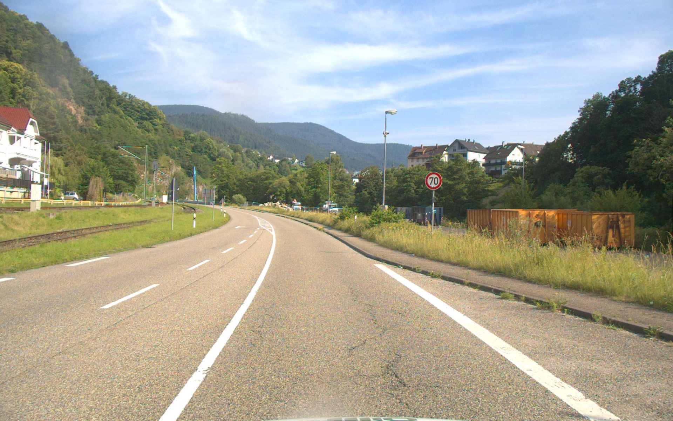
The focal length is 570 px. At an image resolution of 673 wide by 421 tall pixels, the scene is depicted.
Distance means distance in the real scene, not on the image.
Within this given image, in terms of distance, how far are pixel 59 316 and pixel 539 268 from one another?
9501mm

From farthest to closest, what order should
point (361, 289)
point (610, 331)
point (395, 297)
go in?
point (361, 289) > point (395, 297) > point (610, 331)

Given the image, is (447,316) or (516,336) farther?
(447,316)

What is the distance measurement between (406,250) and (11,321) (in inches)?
552

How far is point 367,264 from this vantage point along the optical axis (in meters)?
17.3

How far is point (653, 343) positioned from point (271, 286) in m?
7.63

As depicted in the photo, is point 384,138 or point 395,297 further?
point 384,138

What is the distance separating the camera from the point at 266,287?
1198 cm

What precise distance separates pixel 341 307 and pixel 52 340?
439 cm

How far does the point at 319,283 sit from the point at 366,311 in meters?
3.74

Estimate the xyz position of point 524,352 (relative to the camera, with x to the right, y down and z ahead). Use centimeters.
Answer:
(208, 157, 645)

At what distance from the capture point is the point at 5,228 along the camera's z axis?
89.9 ft

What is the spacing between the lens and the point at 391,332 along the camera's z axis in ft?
24.6

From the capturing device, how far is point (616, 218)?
33200 mm

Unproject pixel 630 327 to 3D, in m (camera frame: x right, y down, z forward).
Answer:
(3.89, 1.55, 7.65)

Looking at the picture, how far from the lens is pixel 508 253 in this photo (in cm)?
1416

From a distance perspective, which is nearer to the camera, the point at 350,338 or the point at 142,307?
the point at 350,338

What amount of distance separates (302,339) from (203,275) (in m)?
8.04

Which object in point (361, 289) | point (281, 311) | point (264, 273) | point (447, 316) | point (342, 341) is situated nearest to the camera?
point (342, 341)

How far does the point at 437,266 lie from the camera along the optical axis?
15605 mm

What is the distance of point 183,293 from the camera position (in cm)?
1127

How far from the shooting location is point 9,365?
589 cm

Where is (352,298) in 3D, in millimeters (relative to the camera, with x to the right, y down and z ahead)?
(199, 1627, 10641)
